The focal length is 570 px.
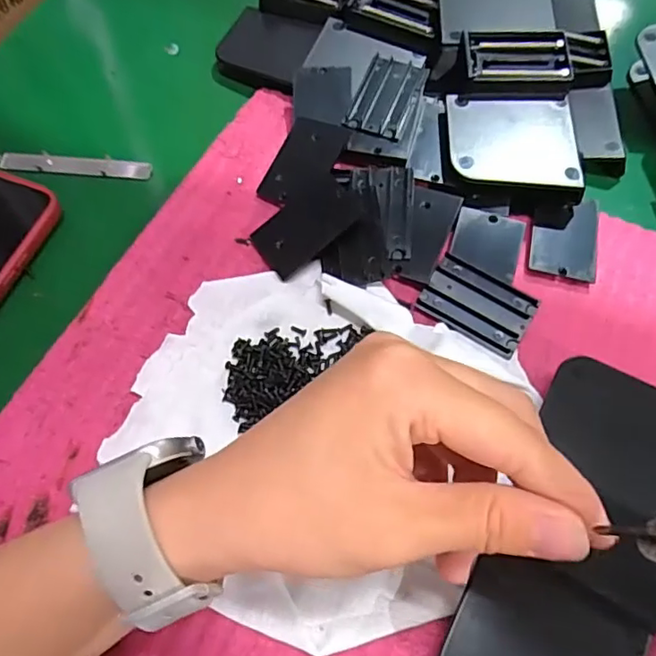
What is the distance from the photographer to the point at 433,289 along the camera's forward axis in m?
0.296

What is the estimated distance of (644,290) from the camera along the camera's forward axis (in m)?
0.310

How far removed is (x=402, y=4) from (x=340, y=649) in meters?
0.373

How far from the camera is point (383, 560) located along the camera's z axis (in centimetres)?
15.8

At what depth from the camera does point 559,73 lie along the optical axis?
32.5cm

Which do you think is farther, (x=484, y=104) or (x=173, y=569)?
(x=484, y=104)

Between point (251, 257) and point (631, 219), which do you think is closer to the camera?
point (251, 257)

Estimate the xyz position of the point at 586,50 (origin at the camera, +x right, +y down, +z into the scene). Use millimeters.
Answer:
(167, -179, 366)

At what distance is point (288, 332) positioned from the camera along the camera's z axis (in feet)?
0.941

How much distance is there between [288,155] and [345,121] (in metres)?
0.039

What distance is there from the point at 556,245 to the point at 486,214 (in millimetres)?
43

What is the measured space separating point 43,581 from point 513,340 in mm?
225

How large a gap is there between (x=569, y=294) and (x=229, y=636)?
0.772 feet

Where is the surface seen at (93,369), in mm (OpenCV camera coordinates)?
(-114, 20, 276)

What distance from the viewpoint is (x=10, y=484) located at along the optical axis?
0.253 m

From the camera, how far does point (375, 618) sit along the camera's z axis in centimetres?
23.0

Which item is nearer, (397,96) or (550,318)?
(550,318)

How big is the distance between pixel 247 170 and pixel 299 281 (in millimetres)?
85

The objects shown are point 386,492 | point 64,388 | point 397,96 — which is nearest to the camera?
point 386,492

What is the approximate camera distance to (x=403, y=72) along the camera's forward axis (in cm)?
34.0

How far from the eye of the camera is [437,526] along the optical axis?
0.162m

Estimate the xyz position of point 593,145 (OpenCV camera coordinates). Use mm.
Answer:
(162, -111, 346)

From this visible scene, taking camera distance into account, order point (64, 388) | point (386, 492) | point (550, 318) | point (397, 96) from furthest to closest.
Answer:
point (397, 96)
point (550, 318)
point (64, 388)
point (386, 492)
